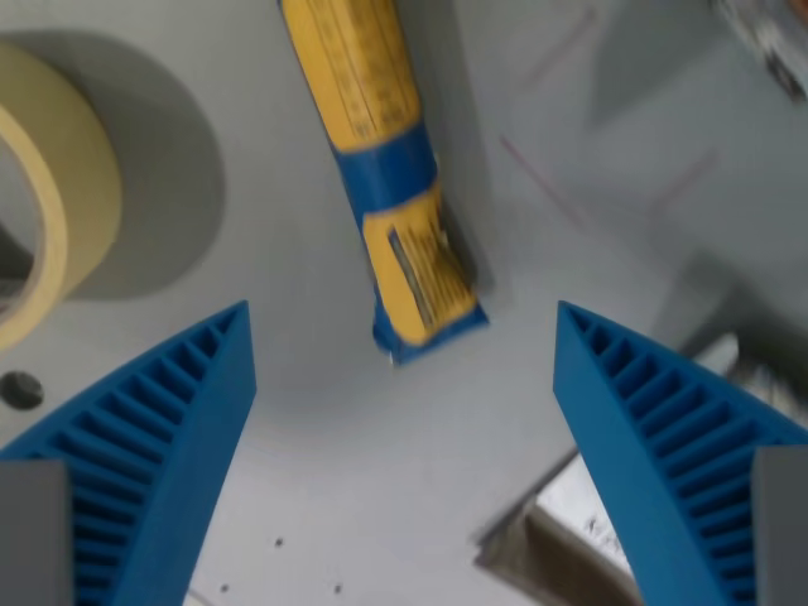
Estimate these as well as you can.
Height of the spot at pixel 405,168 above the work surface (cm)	3.0
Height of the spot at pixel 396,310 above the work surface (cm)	2.8
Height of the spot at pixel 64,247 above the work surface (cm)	4.9
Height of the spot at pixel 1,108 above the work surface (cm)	4.9
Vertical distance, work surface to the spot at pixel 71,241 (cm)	4.5
